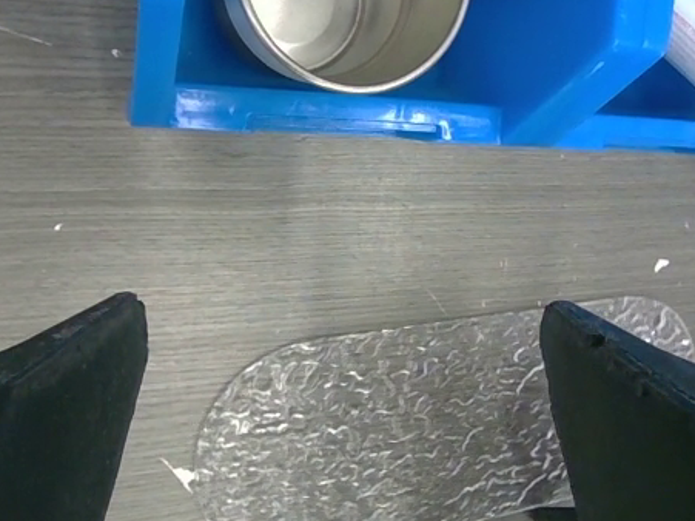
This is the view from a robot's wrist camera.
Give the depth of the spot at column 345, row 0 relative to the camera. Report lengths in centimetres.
approx. 27.3 cm
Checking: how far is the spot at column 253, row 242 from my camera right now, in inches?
approx. 11.6 in
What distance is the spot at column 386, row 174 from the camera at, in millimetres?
approx. 309 mm
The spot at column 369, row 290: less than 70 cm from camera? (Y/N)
Y
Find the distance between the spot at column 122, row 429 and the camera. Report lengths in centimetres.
approx. 13.6 cm
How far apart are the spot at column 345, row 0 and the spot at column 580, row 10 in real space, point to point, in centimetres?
approx. 9.9 cm
